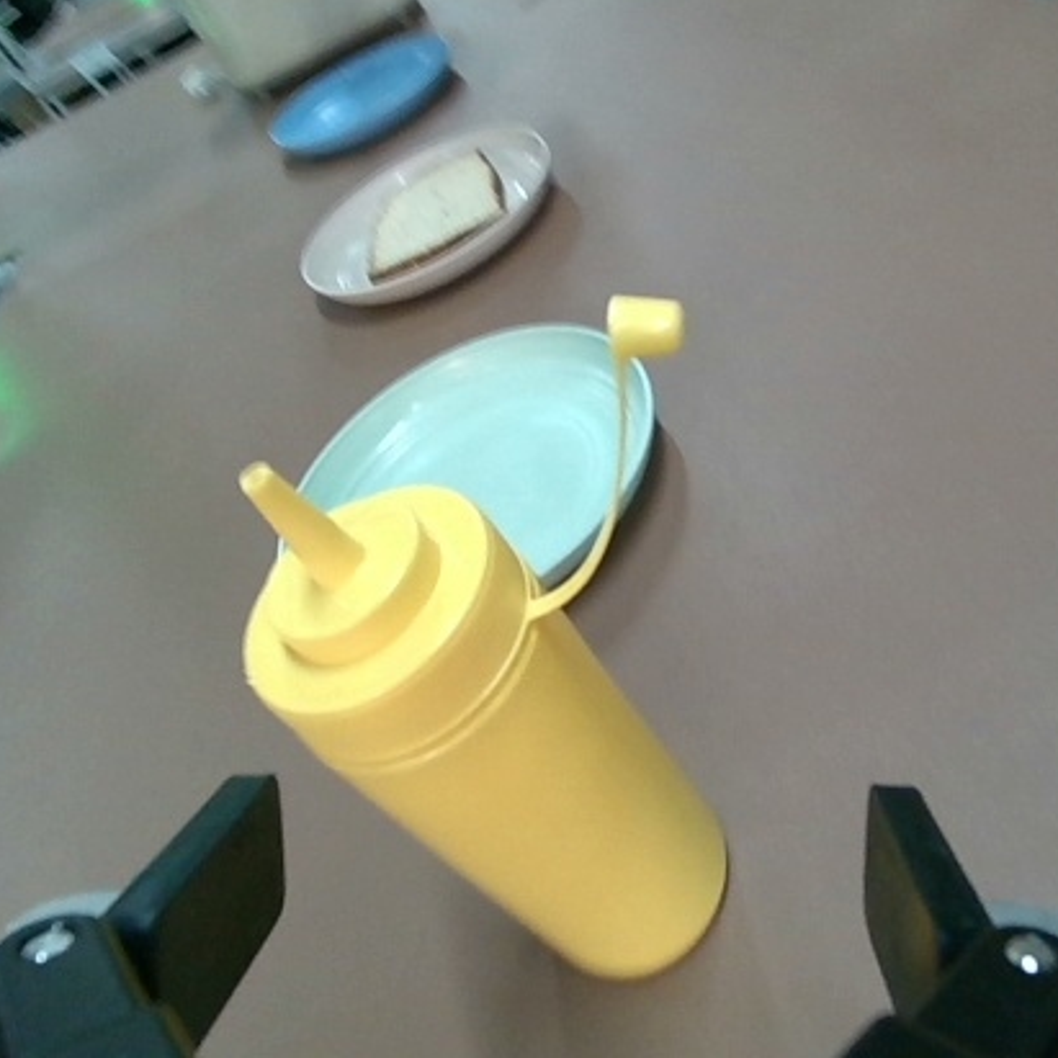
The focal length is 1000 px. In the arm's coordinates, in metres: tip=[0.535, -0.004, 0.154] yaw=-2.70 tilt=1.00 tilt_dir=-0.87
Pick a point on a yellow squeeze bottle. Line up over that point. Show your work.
Yellow squeeze bottle: at (405, 644)
Where the gripper would land: below the image
Gap right in the image ≈ -0.038 m
Gap up in the image ≈ 0.039 m
Image right, in the arm's axes = (cos(yaw), sin(yaw)) = (cos(-2.70), sin(-2.70)) = (-0.904, -0.427)
Image up, in the arm's axes = (-sin(yaw), cos(yaw)) = (0.427, -0.904)
Move = gap right × image right + gap up × image up = -0.038 × (-0.904, -0.427) + 0.039 × (0.427, -0.904) = (0.051, -0.019) m
New position = tip + move = (0.535, -0.004) + (0.051, -0.019) = (0.586, -0.023) m
Length of the move = √(0.051² + (-0.019)²) = 0.054 m
Lined up before the move (within 0.02 m)? 0.054 ≥ 0.02, so no
